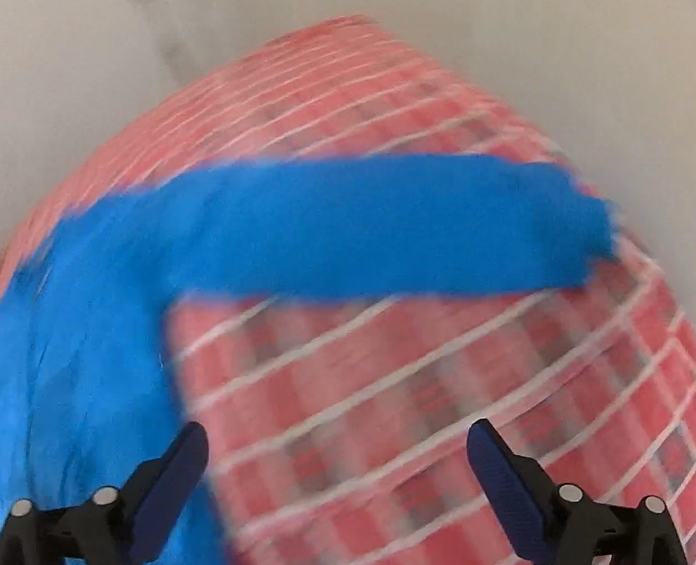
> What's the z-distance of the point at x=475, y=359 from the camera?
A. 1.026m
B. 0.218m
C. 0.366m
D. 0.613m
B.
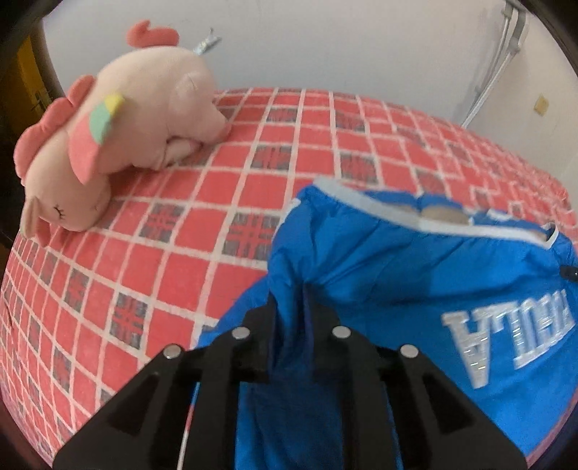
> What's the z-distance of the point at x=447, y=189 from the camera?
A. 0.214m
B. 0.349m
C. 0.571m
A.
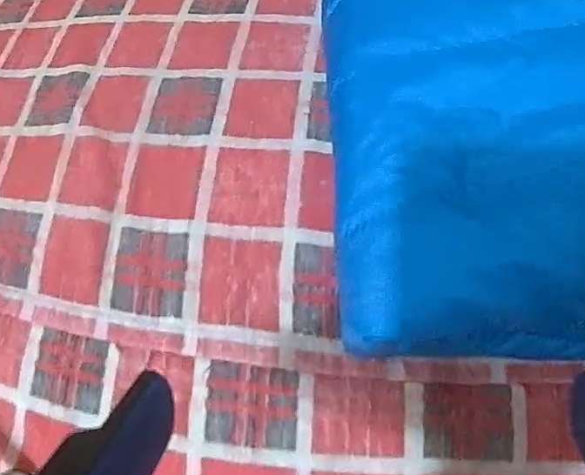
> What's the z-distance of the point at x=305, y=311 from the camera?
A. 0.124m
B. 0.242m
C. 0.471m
B.
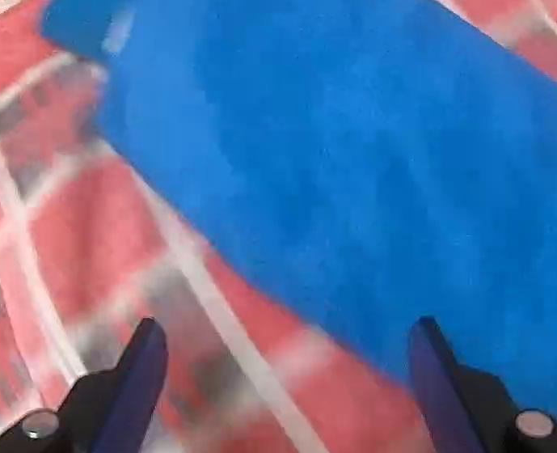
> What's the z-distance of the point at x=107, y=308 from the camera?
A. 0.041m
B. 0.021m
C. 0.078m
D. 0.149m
D.
